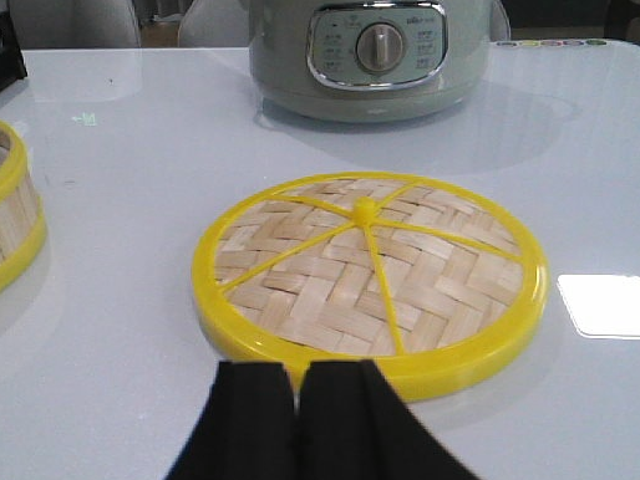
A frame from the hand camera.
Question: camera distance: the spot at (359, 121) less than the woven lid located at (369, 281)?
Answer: No

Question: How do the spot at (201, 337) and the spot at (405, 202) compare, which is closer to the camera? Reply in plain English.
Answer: The closer one is the spot at (201, 337).

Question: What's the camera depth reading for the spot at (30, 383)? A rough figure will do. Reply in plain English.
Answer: It's about 33 centimeters away.

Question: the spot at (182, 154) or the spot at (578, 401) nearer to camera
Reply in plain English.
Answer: the spot at (578, 401)

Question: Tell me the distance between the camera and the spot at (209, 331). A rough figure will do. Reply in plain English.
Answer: Looks like 35 centimeters.

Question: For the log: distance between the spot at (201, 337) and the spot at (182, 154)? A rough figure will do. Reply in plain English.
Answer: Best guess: 26 centimeters.

